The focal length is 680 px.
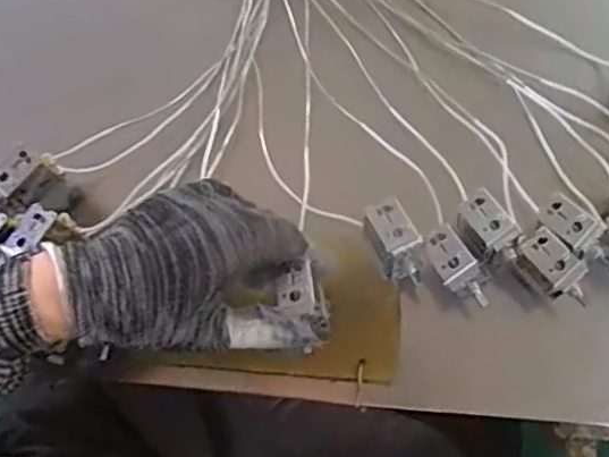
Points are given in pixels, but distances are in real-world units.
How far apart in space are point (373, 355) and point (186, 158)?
0.644 feet

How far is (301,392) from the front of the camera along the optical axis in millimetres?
464

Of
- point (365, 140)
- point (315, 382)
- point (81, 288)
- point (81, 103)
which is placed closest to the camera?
point (81, 288)

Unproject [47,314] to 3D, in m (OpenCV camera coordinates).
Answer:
(-0.131, 0.045, 0.373)

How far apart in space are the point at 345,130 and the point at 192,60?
0.154 metres

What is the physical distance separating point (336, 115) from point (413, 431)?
11.12 inches

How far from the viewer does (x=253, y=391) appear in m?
0.470

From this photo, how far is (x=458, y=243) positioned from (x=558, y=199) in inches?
2.77

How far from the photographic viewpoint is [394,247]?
1.350ft

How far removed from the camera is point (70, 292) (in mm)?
374

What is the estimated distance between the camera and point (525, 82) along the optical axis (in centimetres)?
48.2

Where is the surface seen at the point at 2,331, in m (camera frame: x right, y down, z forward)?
(-0.151, 0.053, 0.371)

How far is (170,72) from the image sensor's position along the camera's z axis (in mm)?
602

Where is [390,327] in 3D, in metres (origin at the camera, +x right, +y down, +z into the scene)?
(0.062, 0.069, 0.470)

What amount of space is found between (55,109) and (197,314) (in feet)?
1.009

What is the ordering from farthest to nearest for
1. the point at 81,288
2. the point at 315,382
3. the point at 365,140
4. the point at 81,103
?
the point at 81,103, the point at 365,140, the point at 315,382, the point at 81,288

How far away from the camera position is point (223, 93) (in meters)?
0.522

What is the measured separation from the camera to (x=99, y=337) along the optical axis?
0.376 meters

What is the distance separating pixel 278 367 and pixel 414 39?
25.9cm

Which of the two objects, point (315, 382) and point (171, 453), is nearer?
point (315, 382)

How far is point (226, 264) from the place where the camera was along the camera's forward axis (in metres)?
0.382

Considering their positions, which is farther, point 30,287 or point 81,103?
point 81,103

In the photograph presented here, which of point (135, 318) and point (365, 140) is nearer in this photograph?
point (135, 318)
